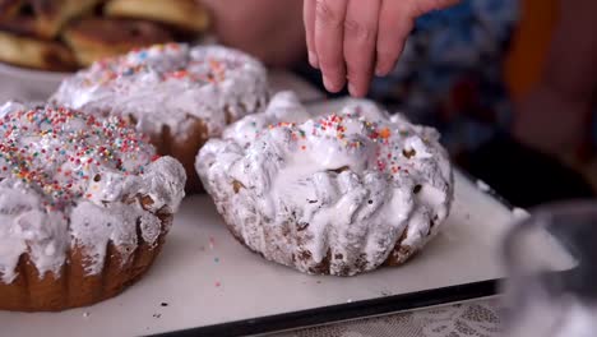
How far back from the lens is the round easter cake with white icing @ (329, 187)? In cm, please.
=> 72.5 cm
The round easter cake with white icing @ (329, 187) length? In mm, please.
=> 160 mm
